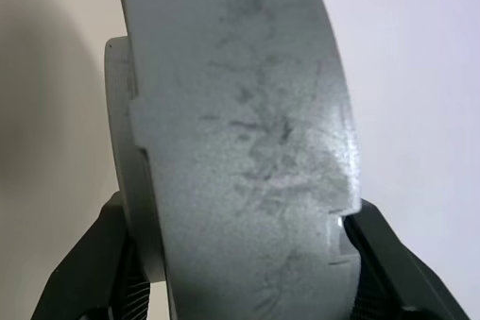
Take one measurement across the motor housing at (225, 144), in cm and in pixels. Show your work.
Actual size ~ 3.2 cm
Endpoints: (148, 158), (353, 123)
Size in pixels = sqrt((353 - 148)**2 + (158 - 123)**2) = 208 px
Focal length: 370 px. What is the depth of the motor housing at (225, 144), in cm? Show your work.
Distance from the camera = focal length * actual size / size in pixels = 370 * 3.2 / 208 = 5.7 cm
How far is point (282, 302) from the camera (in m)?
0.059
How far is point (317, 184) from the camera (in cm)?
5.7
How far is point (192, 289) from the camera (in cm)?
5.7
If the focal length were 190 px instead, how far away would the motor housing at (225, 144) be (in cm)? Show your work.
Distance from the camera = focal length * actual size / size in pixels = 190 * 3.2 / 208 = 2.9 cm
